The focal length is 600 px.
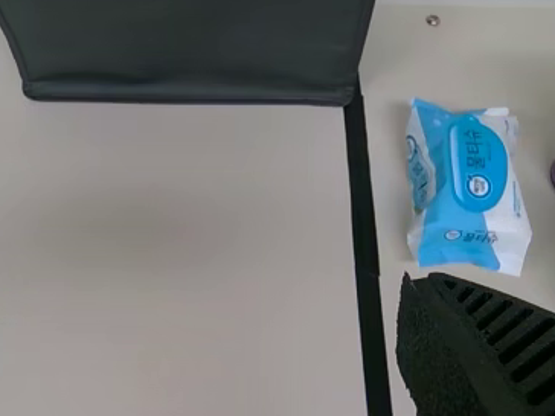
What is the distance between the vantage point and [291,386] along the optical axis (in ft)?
1.41

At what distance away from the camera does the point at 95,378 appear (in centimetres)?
41.9

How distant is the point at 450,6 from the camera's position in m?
0.63

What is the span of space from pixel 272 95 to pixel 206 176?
0.318 ft

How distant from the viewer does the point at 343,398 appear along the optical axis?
42.7 centimetres

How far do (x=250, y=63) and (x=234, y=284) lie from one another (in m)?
0.19

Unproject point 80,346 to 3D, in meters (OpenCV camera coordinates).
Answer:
(-0.146, 0.103, 0.429)

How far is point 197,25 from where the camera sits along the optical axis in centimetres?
47.5

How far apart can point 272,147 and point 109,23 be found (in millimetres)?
167

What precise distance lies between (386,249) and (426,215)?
47 mm

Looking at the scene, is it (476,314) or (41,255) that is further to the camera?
(41,255)

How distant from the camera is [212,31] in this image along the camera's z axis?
48.0cm

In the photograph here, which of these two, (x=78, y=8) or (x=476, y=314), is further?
(x=78, y=8)

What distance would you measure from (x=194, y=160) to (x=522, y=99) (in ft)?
1.01

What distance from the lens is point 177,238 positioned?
47.9 centimetres

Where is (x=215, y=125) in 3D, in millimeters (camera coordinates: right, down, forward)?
(-55, -72, 535)

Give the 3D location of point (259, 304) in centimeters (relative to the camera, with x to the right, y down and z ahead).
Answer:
(-1.4, 7.4, 45.7)

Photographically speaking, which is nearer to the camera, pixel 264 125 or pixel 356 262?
pixel 356 262

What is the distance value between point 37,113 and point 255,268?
244 mm

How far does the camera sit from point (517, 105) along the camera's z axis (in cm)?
57.3

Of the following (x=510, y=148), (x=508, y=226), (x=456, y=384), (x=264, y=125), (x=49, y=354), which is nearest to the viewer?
(x=456, y=384)

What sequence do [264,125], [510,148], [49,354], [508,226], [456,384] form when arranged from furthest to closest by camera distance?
[264,125]
[510,148]
[508,226]
[49,354]
[456,384]

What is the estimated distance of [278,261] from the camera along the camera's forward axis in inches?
18.74
